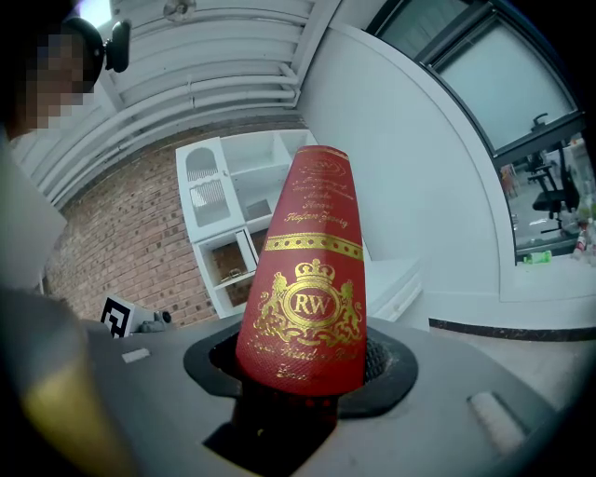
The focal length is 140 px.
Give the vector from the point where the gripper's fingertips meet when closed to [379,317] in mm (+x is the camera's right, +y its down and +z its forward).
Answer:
(324, 249, 368)

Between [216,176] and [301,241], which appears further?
[216,176]

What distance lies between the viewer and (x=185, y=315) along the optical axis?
30.88 inches

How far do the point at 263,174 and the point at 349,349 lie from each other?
1.006 meters

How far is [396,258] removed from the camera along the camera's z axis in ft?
3.496

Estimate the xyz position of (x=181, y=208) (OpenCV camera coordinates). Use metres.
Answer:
(-0.918, -0.255, 0.895)

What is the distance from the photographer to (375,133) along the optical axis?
0.826 metres

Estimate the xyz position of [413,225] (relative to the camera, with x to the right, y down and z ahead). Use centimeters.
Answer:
(81.8, -10.9, 85.1)

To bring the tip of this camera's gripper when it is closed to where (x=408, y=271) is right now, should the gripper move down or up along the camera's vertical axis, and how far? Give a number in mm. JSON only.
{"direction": "down", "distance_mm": 93}

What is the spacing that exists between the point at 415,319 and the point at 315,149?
111.9cm

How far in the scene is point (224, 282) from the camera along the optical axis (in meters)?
0.666

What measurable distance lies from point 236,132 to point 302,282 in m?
1.657

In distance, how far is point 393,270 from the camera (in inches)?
25.14

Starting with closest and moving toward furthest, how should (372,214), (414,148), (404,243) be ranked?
(414,148) → (404,243) → (372,214)

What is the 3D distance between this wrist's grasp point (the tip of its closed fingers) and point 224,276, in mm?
986

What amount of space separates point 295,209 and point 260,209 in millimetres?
745

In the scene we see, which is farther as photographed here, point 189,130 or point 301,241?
point 189,130

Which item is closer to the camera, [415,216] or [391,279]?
[391,279]

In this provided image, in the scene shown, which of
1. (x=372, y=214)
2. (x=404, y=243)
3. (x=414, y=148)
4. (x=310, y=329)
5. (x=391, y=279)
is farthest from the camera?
(x=372, y=214)

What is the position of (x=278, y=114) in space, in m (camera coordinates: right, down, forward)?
(-0.242, -1.519, 1.343)

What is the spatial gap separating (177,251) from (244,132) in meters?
1.253

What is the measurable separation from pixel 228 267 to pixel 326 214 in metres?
1.017

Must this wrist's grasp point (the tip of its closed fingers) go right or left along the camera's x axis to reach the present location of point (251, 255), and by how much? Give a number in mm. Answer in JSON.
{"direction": "left", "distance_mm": 241}

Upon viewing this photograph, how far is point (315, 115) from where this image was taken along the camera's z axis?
4.126 feet

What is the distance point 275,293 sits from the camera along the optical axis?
0.067m

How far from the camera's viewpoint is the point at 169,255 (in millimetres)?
819

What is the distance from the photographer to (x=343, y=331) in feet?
0.207
